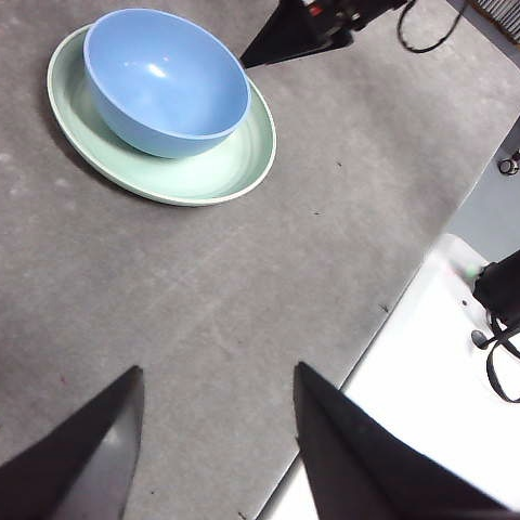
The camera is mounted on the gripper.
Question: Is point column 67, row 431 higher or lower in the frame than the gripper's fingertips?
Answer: lower

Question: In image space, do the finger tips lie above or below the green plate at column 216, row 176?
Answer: below

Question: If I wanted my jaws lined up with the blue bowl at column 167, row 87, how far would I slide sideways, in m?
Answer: 0.049 meters left

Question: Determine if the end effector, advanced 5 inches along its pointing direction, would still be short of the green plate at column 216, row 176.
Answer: yes

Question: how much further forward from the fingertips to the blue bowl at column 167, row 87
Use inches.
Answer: about 14.6 inches

